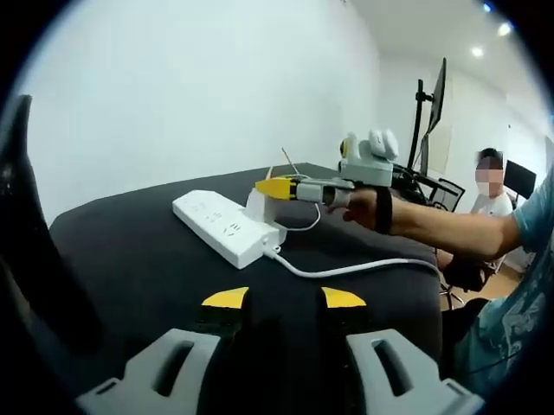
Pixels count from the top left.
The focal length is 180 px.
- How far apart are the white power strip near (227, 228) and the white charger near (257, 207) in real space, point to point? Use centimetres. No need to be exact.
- 6 cm
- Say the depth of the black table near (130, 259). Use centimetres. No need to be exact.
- The black table near (130, 259) sits about 19 cm away.
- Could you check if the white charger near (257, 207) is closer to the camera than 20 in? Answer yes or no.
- yes
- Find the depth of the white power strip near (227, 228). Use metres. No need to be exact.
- Around 0.25 m.
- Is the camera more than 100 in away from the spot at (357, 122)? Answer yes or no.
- no
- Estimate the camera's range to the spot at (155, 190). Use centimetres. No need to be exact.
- Roughly 43 cm from the viewpoint.
